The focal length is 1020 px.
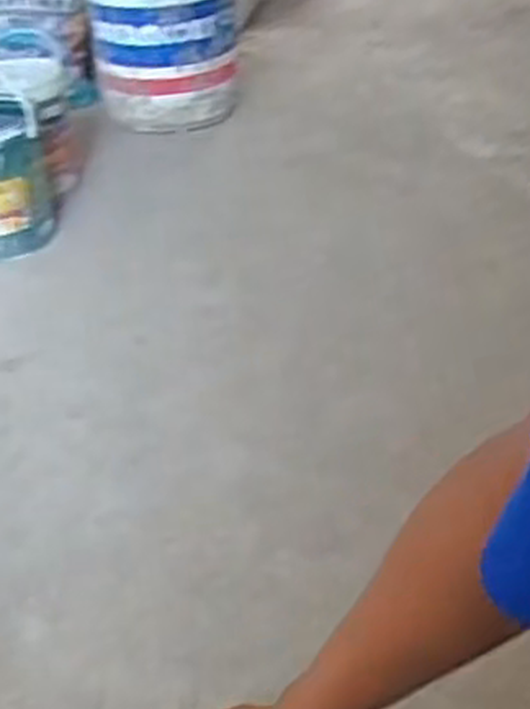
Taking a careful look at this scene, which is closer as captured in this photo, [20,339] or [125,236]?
[20,339]

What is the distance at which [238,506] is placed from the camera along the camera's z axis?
1028 millimetres

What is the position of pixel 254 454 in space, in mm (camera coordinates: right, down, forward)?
(-12, 108, 1103)

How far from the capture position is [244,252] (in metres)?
1.54

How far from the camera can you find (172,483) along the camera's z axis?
3.464ft

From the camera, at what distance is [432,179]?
164.7 centimetres

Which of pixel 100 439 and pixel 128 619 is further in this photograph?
pixel 100 439

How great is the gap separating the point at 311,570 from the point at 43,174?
796mm

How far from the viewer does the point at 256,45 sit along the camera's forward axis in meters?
2.21

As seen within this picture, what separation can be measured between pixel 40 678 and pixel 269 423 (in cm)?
39.8

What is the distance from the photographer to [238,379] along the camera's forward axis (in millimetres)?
1243

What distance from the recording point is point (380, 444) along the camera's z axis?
3.745ft

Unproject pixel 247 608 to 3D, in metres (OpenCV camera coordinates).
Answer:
(-0.016, 0.230, 0.930)

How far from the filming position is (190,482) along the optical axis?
1060 mm

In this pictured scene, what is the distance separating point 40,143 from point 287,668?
862 millimetres

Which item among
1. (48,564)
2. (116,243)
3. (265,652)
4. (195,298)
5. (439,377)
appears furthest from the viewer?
(116,243)

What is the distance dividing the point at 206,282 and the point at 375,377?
0.28m

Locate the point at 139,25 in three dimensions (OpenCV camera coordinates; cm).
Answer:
(-21.6, -56.6, 175.9)

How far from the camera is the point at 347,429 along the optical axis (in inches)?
45.80

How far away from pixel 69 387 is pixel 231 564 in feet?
1.16

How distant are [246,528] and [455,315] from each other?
0.47 metres

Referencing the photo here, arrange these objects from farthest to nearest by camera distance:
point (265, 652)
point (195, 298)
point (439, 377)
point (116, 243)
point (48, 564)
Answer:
point (116, 243)
point (195, 298)
point (439, 377)
point (48, 564)
point (265, 652)
